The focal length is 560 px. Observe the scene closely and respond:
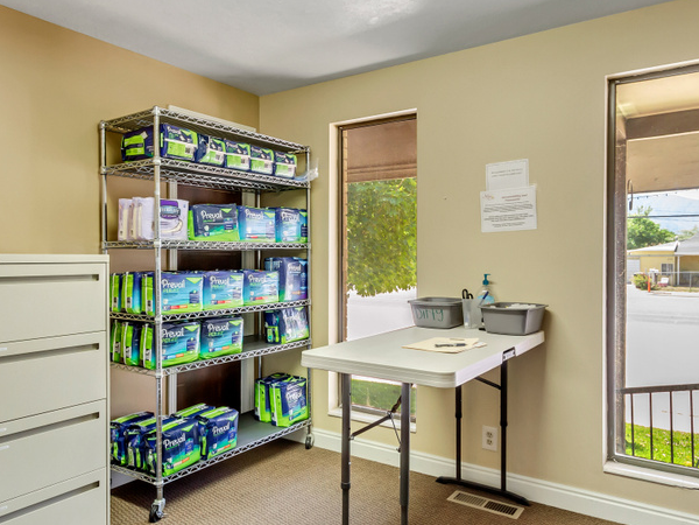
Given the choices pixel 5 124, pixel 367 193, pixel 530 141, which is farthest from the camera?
pixel 367 193

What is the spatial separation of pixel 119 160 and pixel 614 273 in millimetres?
2661

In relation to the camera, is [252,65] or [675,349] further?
[252,65]

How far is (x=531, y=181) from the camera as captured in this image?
116 inches

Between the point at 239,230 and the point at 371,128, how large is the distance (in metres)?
1.10

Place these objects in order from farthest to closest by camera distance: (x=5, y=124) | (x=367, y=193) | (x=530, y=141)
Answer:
(x=367, y=193) > (x=530, y=141) > (x=5, y=124)

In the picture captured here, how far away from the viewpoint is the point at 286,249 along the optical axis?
147 inches

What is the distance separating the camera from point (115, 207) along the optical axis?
3.02 metres

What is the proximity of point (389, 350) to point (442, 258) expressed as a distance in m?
1.07

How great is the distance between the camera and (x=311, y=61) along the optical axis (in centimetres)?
325

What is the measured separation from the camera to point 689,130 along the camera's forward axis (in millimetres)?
2726

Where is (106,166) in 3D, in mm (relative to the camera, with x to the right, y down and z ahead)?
(-1305, -516, 2904)

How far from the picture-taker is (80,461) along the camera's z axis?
2283mm

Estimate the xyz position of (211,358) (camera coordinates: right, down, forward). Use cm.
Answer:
(-76, 52, 300)

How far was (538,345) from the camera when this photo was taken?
2933 mm

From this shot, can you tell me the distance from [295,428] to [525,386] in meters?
1.45

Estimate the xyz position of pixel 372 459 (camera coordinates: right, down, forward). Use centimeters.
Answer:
(13, 120, 346)

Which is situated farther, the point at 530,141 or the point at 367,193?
the point at 367,193

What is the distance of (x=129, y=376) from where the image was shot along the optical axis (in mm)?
3095

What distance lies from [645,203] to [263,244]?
2.03 m

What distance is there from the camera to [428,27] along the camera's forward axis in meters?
2.81

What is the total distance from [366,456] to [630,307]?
1732 millimetres
